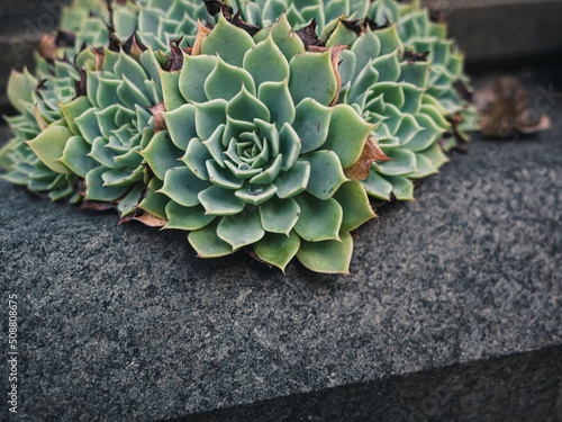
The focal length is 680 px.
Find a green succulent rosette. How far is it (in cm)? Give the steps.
Position in the image: (259, 152)
Opposite edges: (205, 33), (313, 269)
Apparent span = √((313 − 205)² + (269 − 33)²) = 260 px
Real span ≈ 12.5 cm
Depth = focal length × real span / apparent span = 680 × 12.5 / 260 = 32.7 cm
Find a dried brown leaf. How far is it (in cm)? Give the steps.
Position in the image: (508, 110)
Opposite edges: (476, 93), (546, 129)
Apparent span = √((546 − 476)² + (129 − 93)²) = 79 px
Real span ≈ 5.7 cm
Depth = focal length × real span / apparent span = 680 × 5.7 / 79 = 49.1 cm
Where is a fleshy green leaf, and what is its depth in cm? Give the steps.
Position in the image: (347, 134)
Opposite edges: (346, 105), (347, 167)
Apparent span = √((347 − 346)² + (167 − 105)²) = 62 px
Real span ≈ 2.9 cm
Depth = focal length × real span / apparent span = 680 × 2.9 / 62 = 31.8 cm
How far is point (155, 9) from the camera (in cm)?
39.8
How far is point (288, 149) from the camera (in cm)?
32.5
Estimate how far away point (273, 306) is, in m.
0.343
